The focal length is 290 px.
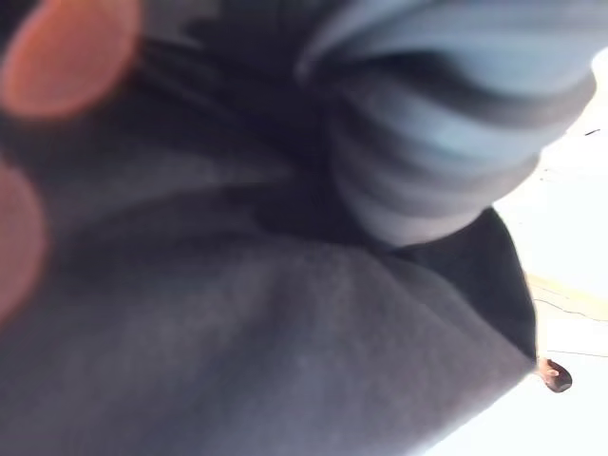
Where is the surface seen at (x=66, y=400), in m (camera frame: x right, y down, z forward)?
(-0.038, 0.025, 0.043)

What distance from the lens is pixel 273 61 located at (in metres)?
0.06

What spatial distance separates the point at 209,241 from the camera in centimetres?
6.4

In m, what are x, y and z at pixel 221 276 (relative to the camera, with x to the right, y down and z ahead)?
(-0.019, 0.008, 0.059)

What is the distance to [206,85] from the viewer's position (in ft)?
0.24

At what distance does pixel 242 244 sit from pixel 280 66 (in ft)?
0.13

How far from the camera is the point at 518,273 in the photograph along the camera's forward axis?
0.07 meters

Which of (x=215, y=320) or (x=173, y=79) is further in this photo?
(x=173, y=79)

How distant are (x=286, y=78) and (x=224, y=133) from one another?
0.02 meters

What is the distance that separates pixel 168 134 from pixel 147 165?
0.01 m

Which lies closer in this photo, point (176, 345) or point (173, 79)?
point (176, 345)

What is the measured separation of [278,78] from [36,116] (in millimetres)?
62

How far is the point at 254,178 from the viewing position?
0.241 ft

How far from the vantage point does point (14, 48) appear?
8.4 cm

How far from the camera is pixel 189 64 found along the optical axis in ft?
0.23

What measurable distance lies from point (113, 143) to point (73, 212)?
0.02 meters

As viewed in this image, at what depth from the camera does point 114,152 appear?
2.86 inches

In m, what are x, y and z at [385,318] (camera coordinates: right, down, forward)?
(0.015, 0.017, 0.061)

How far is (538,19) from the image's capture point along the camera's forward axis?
37 mm

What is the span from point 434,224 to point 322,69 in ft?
0.13
